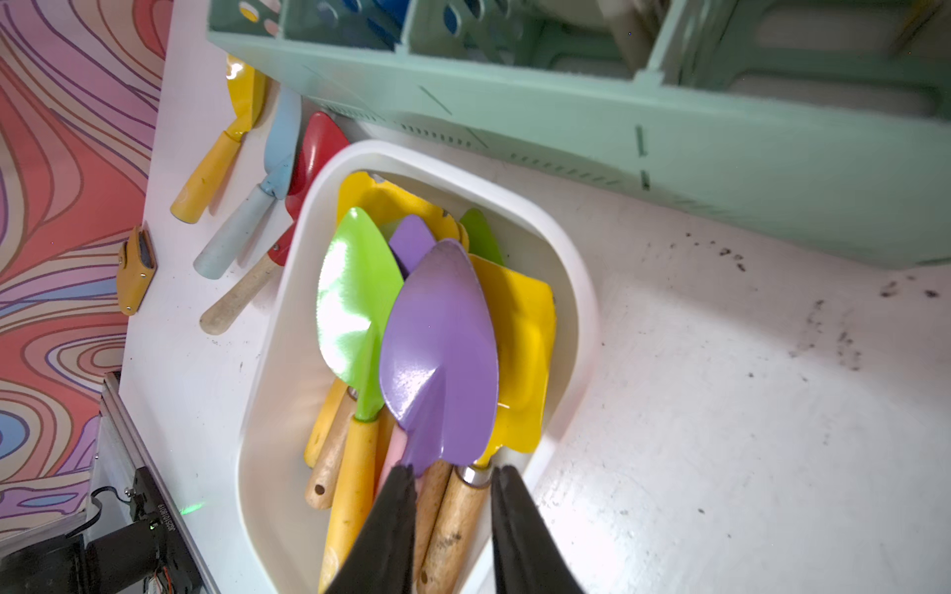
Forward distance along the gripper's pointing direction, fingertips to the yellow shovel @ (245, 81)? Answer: ~0.297 m.
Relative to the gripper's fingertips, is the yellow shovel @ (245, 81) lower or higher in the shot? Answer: Higher.
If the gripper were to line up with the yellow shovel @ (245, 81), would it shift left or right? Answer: Left.
